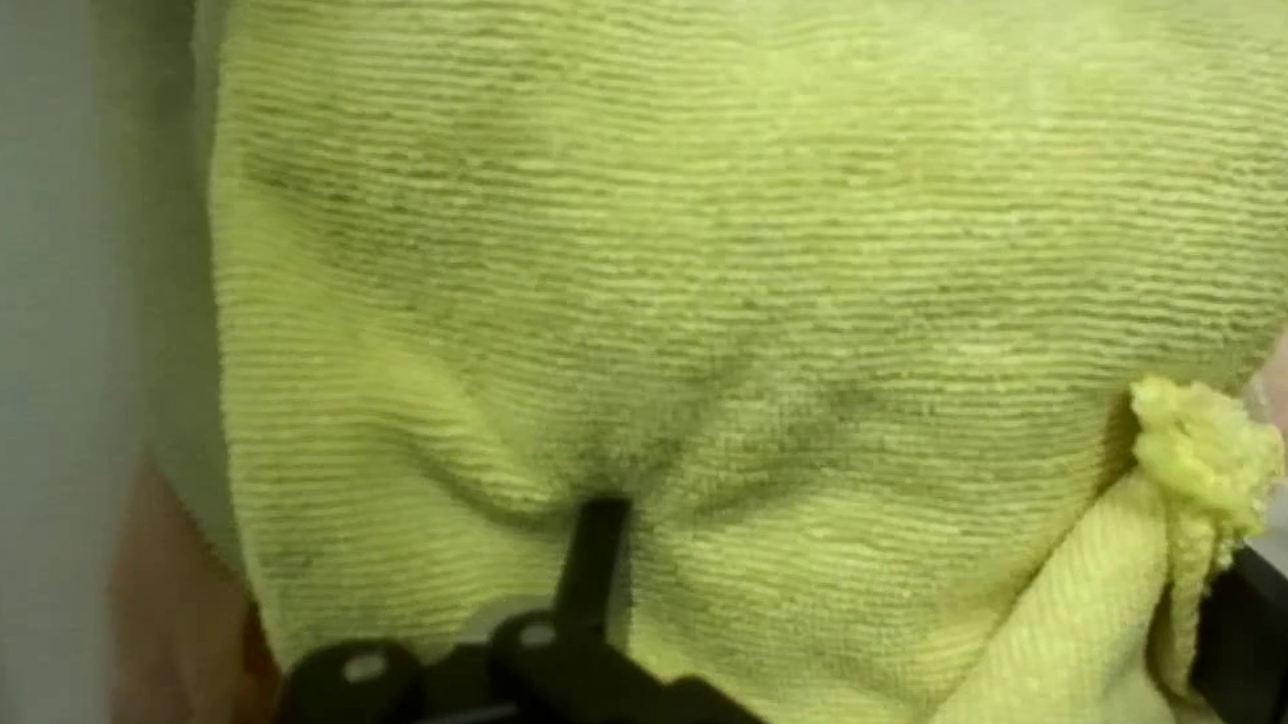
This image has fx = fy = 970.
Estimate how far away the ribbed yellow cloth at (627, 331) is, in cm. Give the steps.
Physical size ≈ 14.8 cm
Opposite edges: (219, 317), (1266, 355)
Size in the image = √((1266 - 219)² + (355 - 317)²) = 1048 px
Distance = focal length · physical size / size in the image = 970 · 14.8 / 1048 = 13.7 cm
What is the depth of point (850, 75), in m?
0.13
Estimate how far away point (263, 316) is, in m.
0.14
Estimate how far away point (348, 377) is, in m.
0.14
